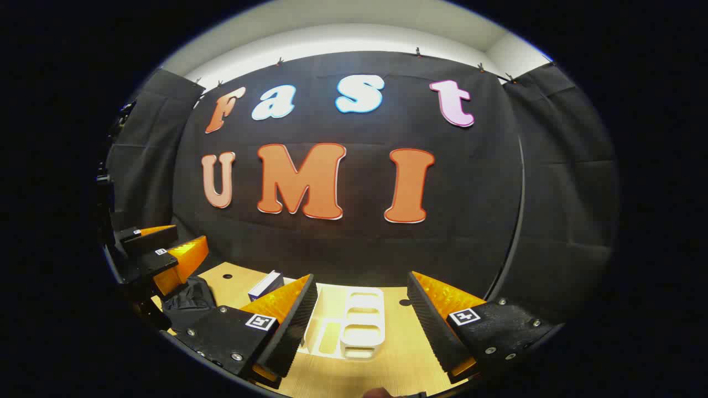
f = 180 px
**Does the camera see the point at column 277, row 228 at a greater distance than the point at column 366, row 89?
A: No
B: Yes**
B

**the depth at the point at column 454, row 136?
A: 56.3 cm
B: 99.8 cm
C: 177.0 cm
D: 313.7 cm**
A

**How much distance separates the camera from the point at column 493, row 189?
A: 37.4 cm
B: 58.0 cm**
B

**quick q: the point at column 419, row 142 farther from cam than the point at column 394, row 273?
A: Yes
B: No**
B

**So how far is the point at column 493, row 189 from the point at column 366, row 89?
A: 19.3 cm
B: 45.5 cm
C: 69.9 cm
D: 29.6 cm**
C

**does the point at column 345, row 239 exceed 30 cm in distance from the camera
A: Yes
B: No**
A

